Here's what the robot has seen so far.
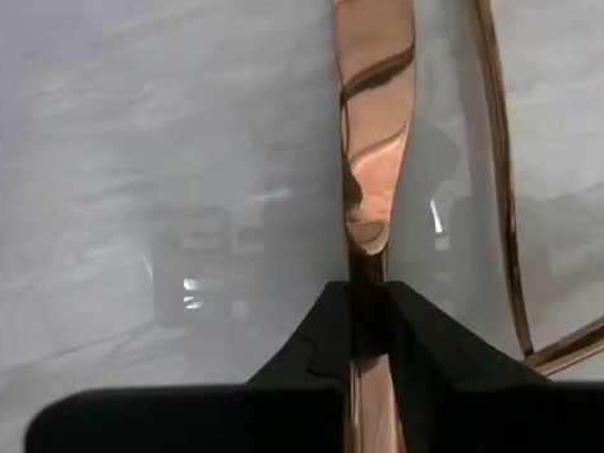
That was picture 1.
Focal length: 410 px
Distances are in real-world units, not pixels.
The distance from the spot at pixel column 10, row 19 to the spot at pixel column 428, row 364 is 11cm.
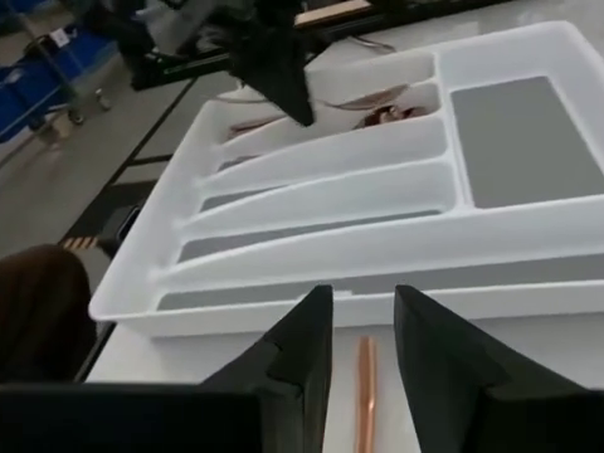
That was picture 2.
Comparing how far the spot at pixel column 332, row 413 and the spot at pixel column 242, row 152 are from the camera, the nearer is the spot at pixel column 332, row 413.
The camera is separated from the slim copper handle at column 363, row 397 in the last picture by 24cm.
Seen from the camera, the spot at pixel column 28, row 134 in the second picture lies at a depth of 315cm.
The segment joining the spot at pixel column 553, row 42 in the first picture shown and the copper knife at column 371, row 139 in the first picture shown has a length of 5cm.
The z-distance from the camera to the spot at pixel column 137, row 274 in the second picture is 34cm.
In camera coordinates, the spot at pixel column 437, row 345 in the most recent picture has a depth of 7cm.
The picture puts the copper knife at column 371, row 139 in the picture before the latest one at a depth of 9cm.
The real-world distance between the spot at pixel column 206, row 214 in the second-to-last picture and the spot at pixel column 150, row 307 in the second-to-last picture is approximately 3cm.
